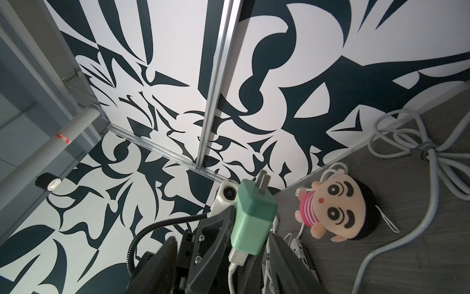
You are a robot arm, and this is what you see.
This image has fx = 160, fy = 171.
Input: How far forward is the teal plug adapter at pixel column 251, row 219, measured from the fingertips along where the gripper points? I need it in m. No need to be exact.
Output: Roughly 0.03 m.
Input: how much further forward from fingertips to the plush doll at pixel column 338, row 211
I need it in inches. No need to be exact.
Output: Roughly 6 in.
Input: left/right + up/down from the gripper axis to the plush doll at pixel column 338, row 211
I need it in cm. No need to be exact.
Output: Right: 20 cm, down: 14 cm.
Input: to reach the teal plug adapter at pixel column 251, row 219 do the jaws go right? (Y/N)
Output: Y.
